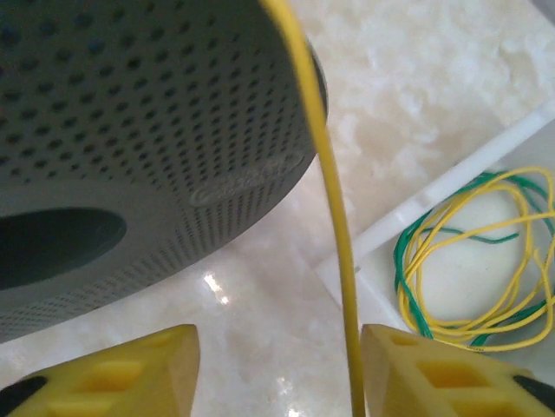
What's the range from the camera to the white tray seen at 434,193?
17 centimetres
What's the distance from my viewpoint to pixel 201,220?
13 centimetres
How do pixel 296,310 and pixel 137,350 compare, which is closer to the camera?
pixel 137,350
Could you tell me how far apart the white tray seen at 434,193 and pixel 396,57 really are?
16 centimetres
